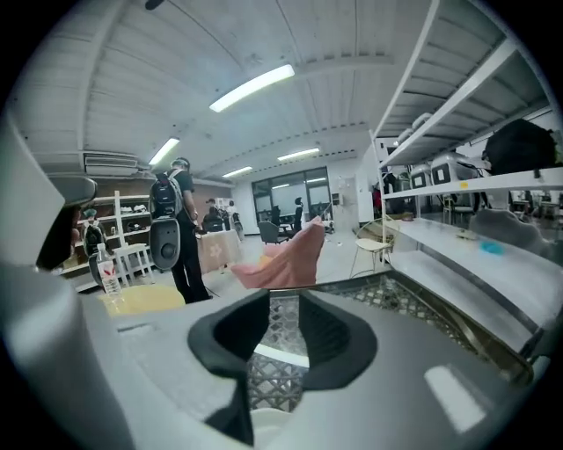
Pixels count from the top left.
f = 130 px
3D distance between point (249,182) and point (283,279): 16.1 feet
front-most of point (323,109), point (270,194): Point (323,109)
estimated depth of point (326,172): 14.5 feet
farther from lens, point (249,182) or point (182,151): Point (249,182)
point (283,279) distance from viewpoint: 2.6 feet
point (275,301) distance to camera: 1.4 feet
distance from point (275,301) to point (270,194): 15.9 feet
